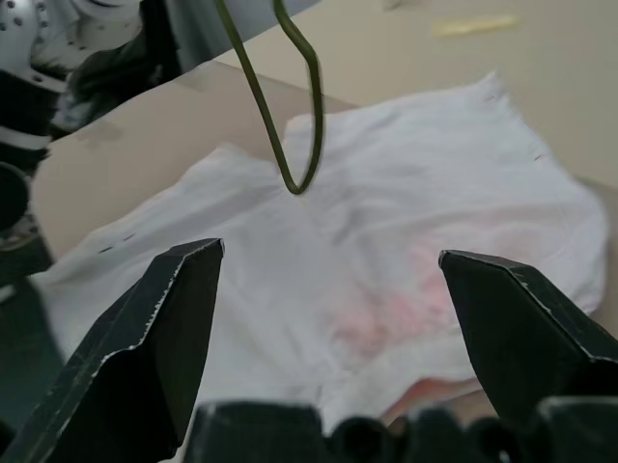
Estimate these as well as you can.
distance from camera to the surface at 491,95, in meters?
Close to 0.403 m.
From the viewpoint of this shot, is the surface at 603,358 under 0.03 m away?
No.
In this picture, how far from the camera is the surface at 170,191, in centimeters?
40.3 cm from the camera.
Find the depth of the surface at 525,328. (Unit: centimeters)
It's about 6.8 cm away.
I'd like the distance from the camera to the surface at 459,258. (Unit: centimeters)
9.6 cm or so.
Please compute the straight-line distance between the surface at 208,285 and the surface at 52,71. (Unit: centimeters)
Roughly 28.6 cm.
